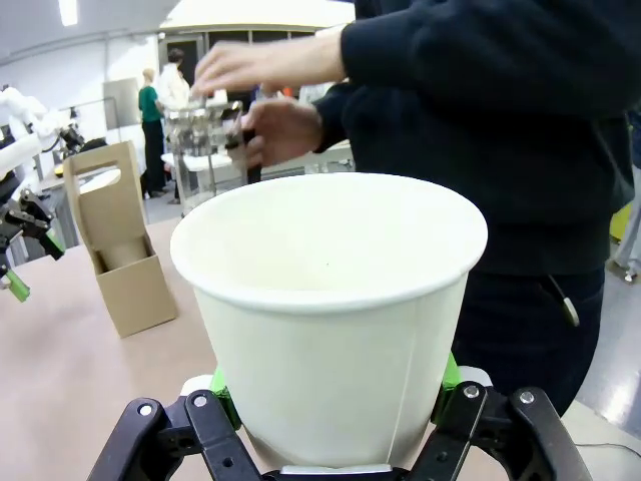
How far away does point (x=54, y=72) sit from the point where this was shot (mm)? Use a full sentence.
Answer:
Looking through the camera, point (x=54, y=72) is about 4012 mm away.
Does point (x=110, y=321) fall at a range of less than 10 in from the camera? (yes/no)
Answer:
No.
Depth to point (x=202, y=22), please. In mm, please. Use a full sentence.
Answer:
Along the camera's viewing axis, point (x=202, y=22) is 4920 mm out.
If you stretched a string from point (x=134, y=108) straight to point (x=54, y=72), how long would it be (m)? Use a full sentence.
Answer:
The estimated distance from point (x=54, y=72) to point (x=134, y=108) is 1.555 m.
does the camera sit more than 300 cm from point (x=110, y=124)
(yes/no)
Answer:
Yes.
